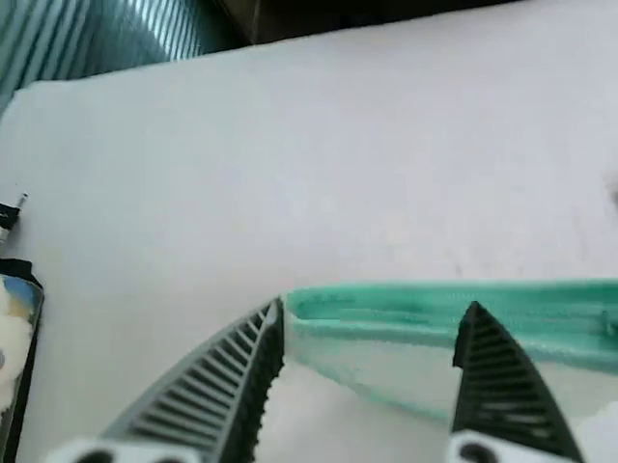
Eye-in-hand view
**What distance separates the spot at (95,194) from the camera (inches)?**
16.3

**Estimate, in the real 3D scene, the distance from the spot at (185,393) to the spot at (161,256). Answer in inches.**
12.2

**Give me the direct distance from the spot at (564,253) to the spot at (506,244). Answer in inches.**
1.6

**What distance separates the spot at (522,397) from the camera (inches)?**
3.4

**Quick one: depth of the spot at (185,393) (inches)?**
3.6

**Which one is deeper in the image, the spot at (506,244) or the spot at (161,256)?**
spot at (161,256)

**What is the distance between the camera and the spot at (564,253) (inches)?**
12.7

